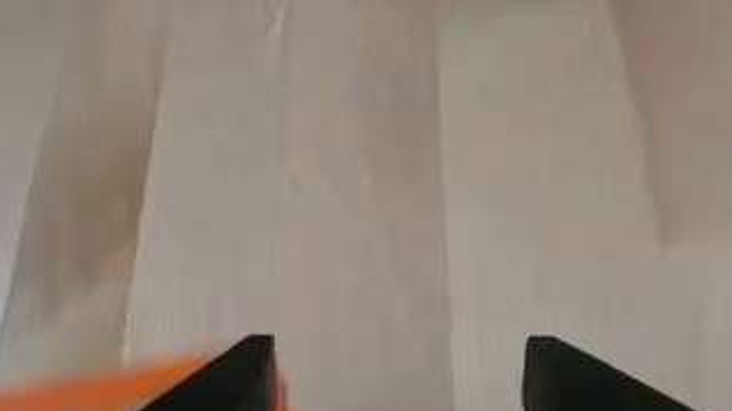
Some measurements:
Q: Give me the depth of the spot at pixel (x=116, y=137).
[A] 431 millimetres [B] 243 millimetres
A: B
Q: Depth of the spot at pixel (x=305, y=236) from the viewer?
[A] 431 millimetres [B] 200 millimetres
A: B
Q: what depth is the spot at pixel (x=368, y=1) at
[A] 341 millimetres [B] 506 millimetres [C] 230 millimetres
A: C
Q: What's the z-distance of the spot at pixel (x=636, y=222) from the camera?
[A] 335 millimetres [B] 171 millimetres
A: B
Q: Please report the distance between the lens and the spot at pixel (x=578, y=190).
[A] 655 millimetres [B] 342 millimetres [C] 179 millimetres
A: C
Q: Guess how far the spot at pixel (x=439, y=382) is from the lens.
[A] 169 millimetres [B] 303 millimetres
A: A
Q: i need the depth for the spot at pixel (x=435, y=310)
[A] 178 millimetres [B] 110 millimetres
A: A
